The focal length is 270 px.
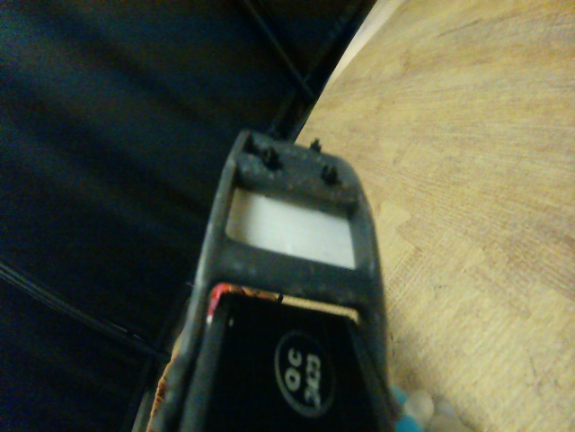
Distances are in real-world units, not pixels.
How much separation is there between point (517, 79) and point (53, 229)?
69.3 centimetres

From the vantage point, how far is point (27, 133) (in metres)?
0.493

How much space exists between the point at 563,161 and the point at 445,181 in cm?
7.1

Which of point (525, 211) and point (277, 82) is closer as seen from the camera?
point (525, 211)

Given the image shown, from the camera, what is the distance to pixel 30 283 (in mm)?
550

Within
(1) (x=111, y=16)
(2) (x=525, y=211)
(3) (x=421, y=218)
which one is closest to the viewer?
(2) (x=525, y=211)

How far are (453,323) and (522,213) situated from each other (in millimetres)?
78

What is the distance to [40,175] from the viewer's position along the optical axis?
1.692 feet

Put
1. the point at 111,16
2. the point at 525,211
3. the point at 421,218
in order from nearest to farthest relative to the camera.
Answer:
the point at 525,211 → the point at 421,218 → the point at 111,16

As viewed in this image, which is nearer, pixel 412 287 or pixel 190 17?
pixel 412 287

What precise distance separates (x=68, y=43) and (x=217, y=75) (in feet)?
0.818

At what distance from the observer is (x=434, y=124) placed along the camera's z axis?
0.252 meters

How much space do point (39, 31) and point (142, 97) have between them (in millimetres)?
177

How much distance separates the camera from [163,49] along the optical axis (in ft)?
1.671

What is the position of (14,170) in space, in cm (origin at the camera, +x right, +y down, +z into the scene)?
(-43.2, -6.0, 50.3)

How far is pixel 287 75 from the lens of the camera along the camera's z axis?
0.573 metres

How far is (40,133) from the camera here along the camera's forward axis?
1.635ft

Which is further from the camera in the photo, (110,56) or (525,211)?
(110,56)

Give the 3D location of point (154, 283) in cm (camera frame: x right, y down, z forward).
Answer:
(-22.8, 17.8, 61.7)

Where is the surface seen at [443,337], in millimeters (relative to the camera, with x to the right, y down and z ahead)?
(113, 81, 166)

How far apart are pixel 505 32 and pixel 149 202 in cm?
58.1

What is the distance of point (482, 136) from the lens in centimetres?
20.3

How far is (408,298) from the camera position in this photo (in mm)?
197
